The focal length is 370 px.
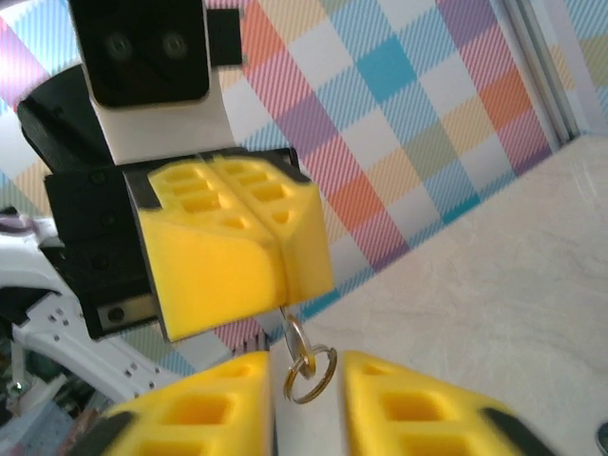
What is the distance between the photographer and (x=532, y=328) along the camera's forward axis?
41.9 cm

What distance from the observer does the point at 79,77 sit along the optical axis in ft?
0.617

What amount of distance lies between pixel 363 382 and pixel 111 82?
128 millimetres

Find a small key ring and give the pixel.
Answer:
(311, 371)

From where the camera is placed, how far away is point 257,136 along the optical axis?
0.670 metres

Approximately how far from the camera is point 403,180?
73.3cm

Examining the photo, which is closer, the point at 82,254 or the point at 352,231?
the point at 82,254

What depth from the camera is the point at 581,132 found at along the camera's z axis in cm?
71.0

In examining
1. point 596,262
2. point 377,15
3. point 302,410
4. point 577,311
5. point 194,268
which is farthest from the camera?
point 377,15

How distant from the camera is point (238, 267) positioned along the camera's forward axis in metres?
0.082

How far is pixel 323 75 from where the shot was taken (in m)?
0.657

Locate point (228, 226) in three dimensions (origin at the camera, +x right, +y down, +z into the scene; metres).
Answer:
(-0.017, -0.001, 0.088)

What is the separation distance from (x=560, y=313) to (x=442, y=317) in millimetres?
141

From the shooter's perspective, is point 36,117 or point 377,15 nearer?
point 36,117

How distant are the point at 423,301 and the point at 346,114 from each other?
1.165 feet

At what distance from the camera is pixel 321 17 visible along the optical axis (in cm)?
63.0

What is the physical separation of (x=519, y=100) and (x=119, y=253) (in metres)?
0.804

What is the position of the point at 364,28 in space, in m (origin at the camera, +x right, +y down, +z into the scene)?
(0.112, -0.348, 0.644)
